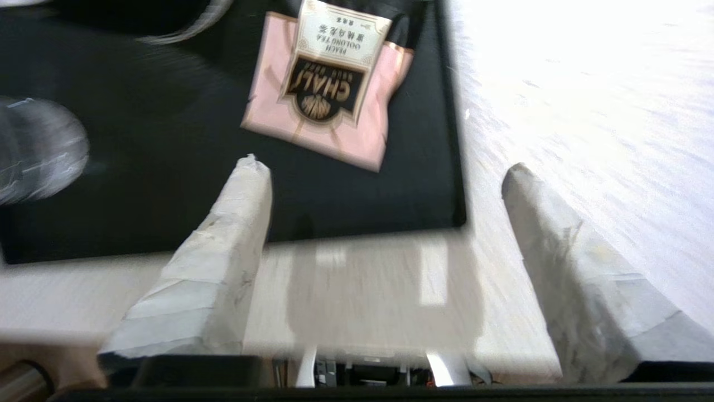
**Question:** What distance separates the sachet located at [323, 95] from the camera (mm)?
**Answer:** approx. 205 mm

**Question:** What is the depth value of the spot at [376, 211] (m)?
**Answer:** approx. 0.214 m

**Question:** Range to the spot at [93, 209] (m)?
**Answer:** approx. 0.266 m

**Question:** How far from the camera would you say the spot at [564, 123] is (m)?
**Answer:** approx. 0.182 m

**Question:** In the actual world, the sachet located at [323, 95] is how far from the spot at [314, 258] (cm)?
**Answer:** approx. 10.1 cm

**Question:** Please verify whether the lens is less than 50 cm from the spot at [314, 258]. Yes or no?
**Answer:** yes

